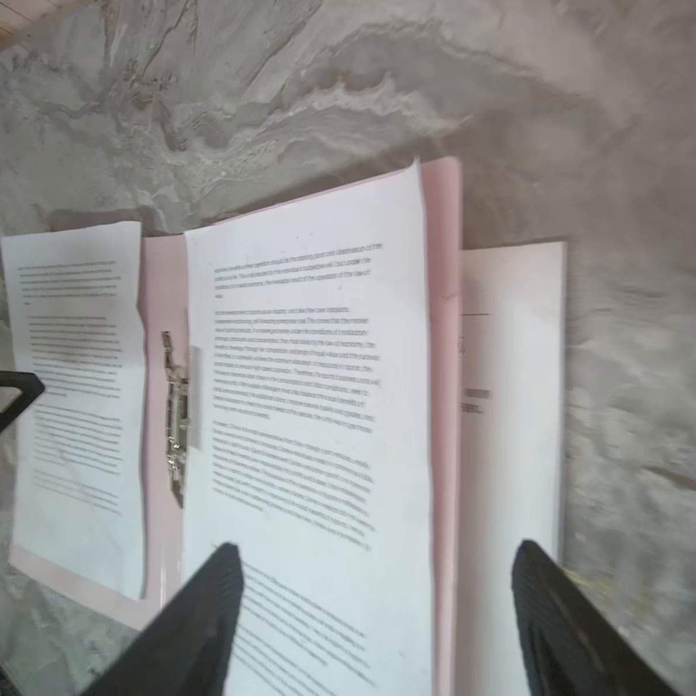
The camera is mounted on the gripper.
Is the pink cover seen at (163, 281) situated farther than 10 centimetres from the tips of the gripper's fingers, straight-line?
yes
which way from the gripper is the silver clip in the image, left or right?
left
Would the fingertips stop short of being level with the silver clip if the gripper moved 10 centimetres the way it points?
yes
